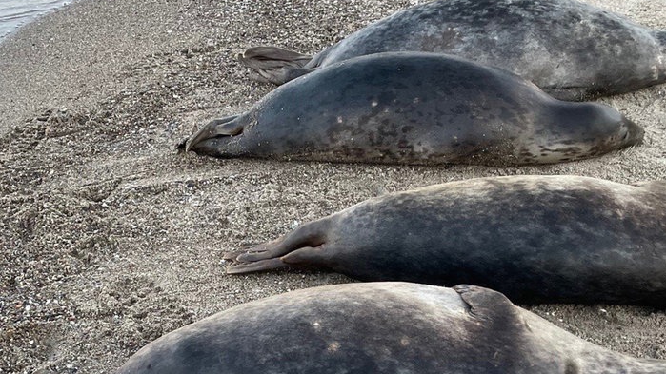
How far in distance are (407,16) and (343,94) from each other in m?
1.02

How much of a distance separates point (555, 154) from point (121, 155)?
2.50 metres

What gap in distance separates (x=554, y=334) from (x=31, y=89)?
4.31 m

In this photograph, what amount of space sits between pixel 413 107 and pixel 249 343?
2034 mm

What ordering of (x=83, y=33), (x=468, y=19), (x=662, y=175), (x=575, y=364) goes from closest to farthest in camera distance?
(x=575, y=364) < (x=662, y=175) < (x=468, y=19) < (x=83, y=33)

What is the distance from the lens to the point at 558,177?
4.04 m

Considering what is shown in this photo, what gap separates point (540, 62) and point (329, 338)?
2.84 metres

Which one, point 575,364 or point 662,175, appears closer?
point 575,364

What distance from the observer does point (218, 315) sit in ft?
11.6

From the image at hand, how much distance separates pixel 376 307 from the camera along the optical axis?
3298mm

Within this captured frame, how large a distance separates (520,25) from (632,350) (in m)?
2.56

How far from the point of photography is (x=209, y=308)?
12.8 feet

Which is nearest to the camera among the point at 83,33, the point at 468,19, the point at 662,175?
the point at 662,175

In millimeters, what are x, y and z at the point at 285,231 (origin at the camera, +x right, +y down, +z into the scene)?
(-235, 223, 4420)

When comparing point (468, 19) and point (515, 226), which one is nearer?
point (515, 226)

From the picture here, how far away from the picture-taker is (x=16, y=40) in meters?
7.16

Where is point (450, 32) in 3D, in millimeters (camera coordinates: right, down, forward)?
(739, -975, 5514)

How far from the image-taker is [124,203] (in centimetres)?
473

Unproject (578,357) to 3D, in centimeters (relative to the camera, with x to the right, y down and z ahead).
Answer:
(92, 64, 325)

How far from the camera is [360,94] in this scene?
4.97m

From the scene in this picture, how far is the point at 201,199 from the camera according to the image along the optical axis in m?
4.73

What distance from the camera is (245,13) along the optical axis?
7116mm

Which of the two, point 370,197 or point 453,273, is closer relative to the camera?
point 453,273
